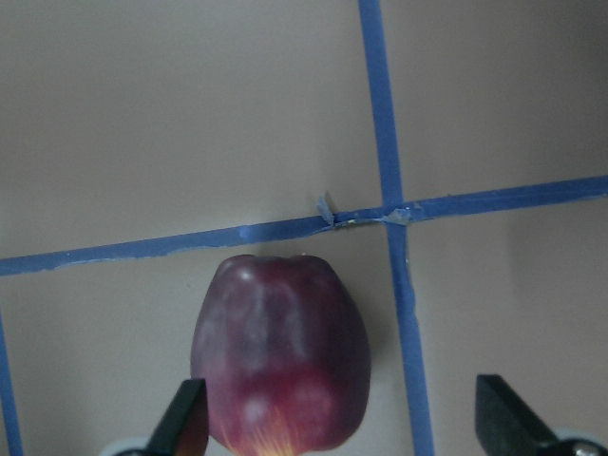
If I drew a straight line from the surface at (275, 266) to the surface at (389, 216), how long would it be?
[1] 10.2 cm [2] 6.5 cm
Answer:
[2] 6.5 cm
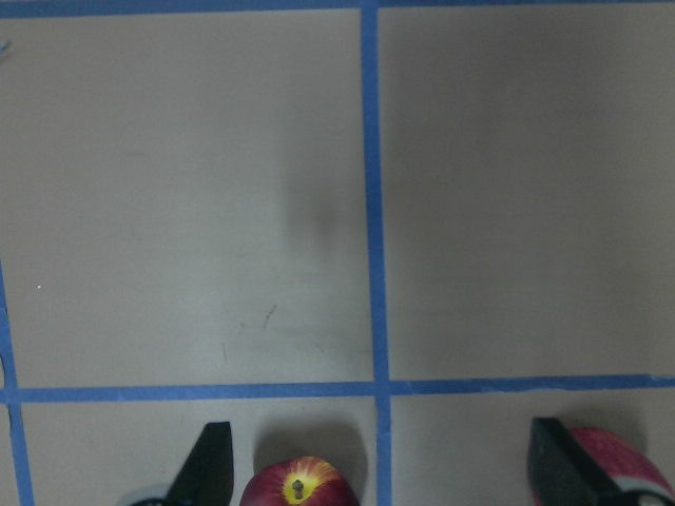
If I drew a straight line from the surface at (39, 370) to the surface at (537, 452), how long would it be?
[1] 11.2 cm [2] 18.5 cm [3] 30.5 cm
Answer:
[3] 30.5 cm
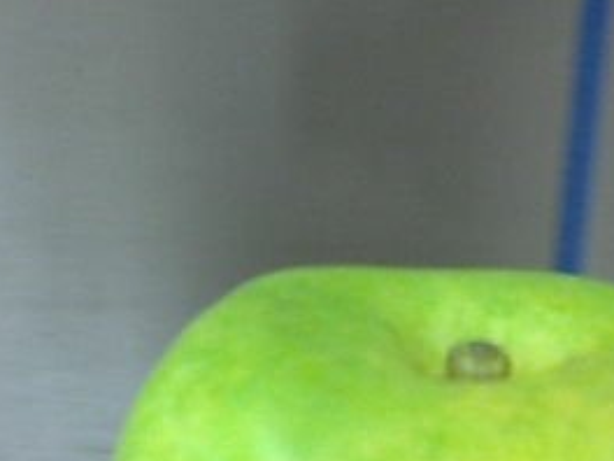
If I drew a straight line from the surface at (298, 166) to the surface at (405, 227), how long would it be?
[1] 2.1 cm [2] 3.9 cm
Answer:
[2] 3.9 cm
